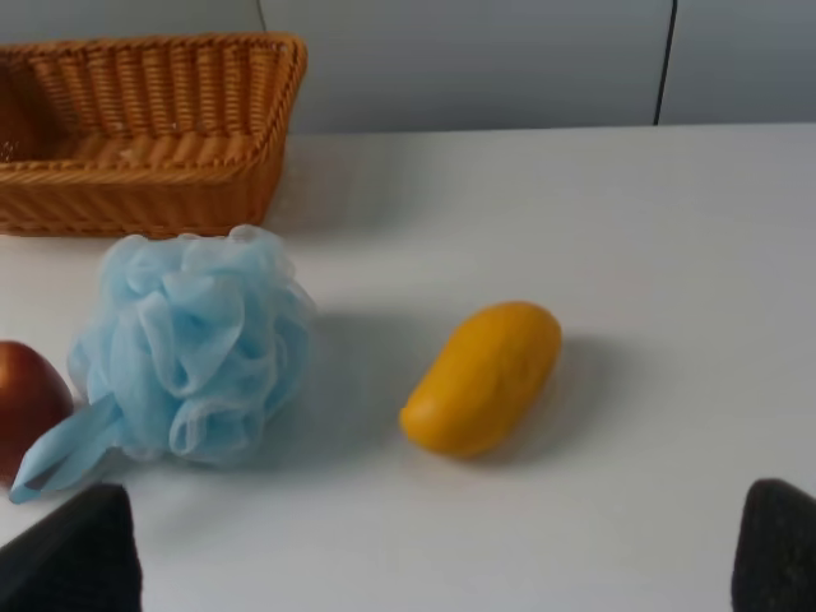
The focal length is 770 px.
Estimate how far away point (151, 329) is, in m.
0.404
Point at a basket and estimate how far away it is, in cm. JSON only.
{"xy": [142, 177], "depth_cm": 52.9}
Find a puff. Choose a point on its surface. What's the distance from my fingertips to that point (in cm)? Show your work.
Where the fingertips would meet: pixel (435, 508), depth ≈ 12.0 cm
Puff: pixel (193, 346), depth ≈ 41.0 cm
Forward = object depth − fingertip depth = 41.0 − 12.0 = 29.0 cm
Right of the fingertips ≈ -11.8 cm
Down from the fingertips ≈ -1.2 cm
Straight-line distance = √(forward² + right² + down²) = √(29.0² + (-11.8)² + (-1.2)²) = 31.3 cm
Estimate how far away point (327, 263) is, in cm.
57.6
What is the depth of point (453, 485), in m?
0.441
